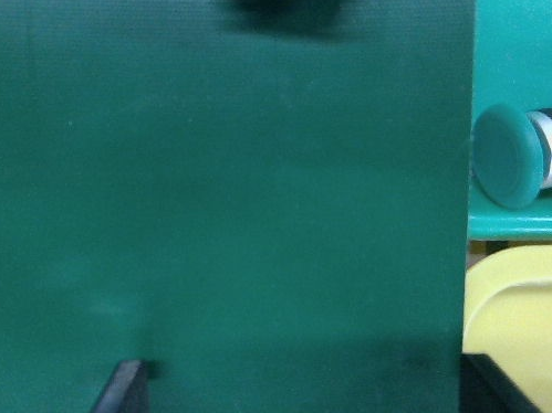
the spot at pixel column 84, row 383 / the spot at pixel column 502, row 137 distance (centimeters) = 15.9
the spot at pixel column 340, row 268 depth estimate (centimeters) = 14.6
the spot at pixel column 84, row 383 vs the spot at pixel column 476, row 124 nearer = spot at pixel column 84, row 383
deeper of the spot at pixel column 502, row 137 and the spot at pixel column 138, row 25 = spot at pixel column 502, row 137
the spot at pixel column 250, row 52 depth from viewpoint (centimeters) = 13.2
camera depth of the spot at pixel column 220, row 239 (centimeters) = 14.1
